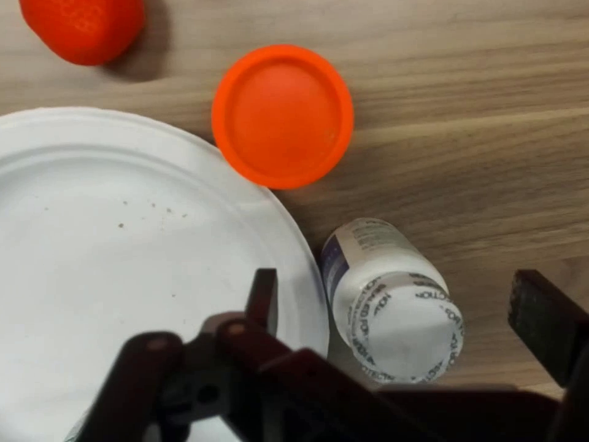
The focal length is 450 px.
Roughly how far is the worktop at pixel x=530, y=134 from the plate at pixel x=70, y=257 in the actual scene? Give it in cm.
23.7 centimetres
Width of the orange-lidded tub greater than 2 centimetres?
yes
How long would a straight line from the orange-lidded tub at pixel x=283, y=117 to the upright white bottle at pixel x=396, y=300 be? Give it in cm.
7.6 centimetres
